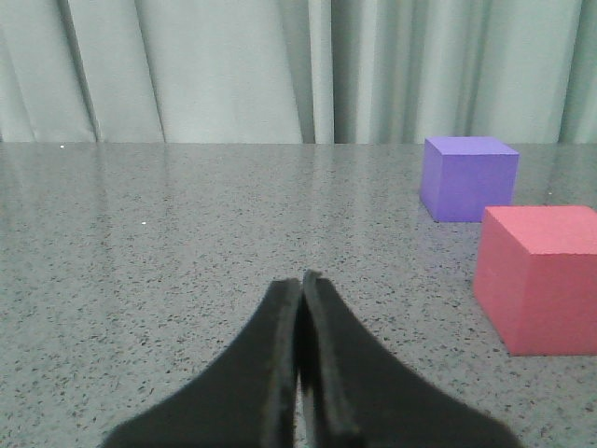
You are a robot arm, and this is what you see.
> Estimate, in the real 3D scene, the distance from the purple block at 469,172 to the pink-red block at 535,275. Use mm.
166
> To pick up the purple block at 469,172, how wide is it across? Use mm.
78
